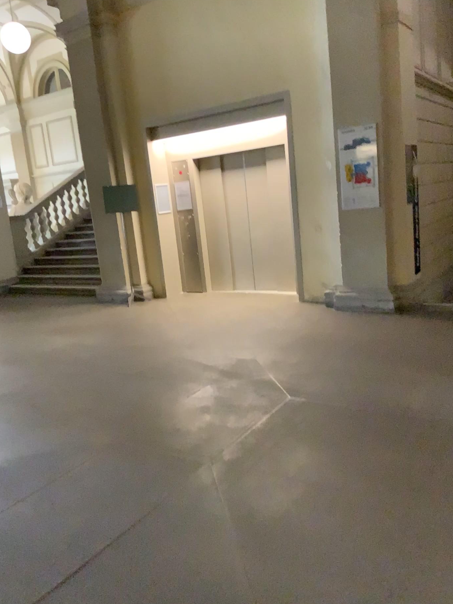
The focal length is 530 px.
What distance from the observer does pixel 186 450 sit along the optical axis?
3.21 m

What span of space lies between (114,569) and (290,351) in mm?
2951

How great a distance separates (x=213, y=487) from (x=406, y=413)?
1.40 meters

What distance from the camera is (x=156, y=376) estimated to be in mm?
4596

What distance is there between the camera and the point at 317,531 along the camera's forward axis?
92.0 inches

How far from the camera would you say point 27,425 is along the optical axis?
3.85m

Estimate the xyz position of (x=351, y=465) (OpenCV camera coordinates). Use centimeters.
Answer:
(67, 87, 285)

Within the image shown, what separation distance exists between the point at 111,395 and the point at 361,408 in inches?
76.9

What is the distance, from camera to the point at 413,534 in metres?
2.26

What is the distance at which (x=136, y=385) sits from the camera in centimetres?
441

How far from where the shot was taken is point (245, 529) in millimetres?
2401

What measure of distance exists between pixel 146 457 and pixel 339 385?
1.58 meters

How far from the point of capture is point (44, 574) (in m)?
2.23

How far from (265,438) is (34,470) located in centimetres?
139

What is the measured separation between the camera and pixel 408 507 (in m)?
2.45

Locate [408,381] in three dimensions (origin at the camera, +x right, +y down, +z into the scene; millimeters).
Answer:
(1350, 586, 3923)

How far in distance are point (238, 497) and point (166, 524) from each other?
38 centimetres

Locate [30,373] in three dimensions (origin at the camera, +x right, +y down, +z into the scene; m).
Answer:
(-1.85, 0.67, 4.97)
